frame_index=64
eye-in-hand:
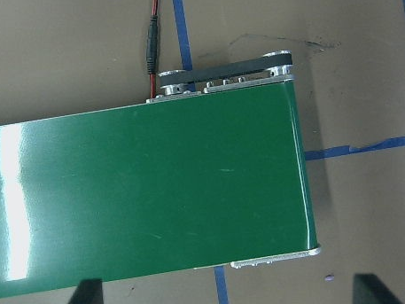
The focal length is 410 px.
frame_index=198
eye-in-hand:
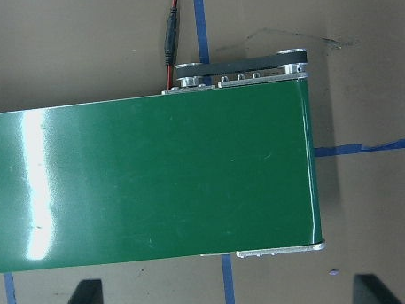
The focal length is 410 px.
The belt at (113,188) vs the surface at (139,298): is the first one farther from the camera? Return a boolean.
False
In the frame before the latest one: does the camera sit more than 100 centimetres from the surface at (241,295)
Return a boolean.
False
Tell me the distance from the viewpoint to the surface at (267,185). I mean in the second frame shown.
About 37.6 centimetres
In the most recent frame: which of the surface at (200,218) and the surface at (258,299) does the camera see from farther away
The surface at (258,299)
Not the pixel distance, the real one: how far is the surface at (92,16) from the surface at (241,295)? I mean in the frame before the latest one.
About 33.1 centimetres
